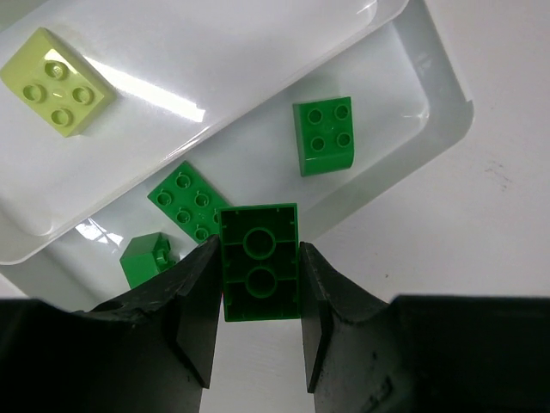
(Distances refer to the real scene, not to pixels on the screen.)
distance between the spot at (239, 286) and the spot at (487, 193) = 216 mm
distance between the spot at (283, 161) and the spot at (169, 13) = 106 mm
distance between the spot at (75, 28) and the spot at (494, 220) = 312 mm
